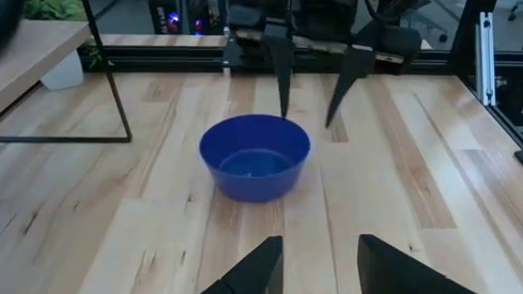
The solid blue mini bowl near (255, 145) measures 11.5 cm across.
